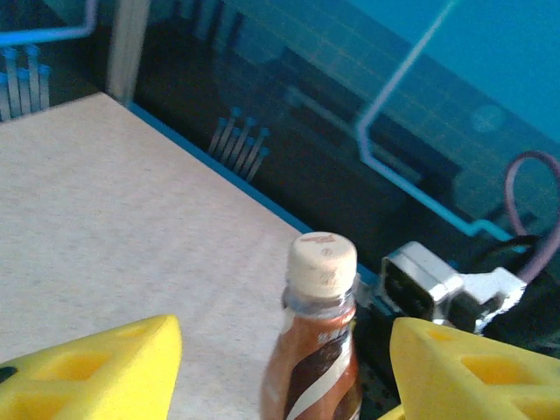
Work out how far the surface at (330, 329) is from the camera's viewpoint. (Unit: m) That's 0.156 m.
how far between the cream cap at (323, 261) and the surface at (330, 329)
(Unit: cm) About 3.4 cm apart.
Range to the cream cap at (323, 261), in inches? Estimated at 5.8 in.
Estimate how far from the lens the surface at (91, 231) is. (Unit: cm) Depth: 53.1 cm.
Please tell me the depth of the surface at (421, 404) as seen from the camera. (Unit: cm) It's 7.4 cm away.
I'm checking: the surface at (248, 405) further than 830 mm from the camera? no
